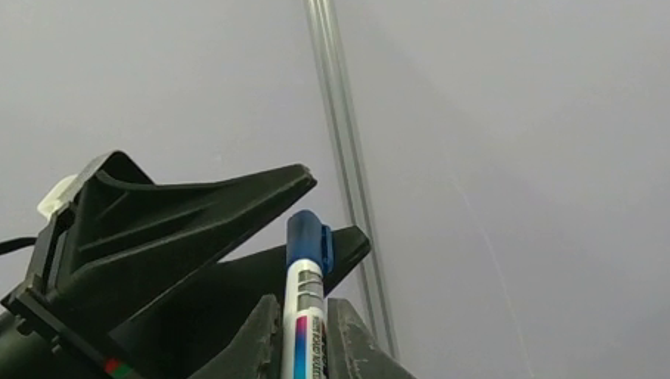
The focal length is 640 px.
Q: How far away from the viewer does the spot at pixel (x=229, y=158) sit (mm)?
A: Roughly 853 mm
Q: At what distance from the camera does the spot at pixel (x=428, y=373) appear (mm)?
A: Roughly 915 mm
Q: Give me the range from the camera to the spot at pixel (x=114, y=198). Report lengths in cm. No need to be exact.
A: Roughly 24 cm
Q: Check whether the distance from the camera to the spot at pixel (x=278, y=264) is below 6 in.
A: No
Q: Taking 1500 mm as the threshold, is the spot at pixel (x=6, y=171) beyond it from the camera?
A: No
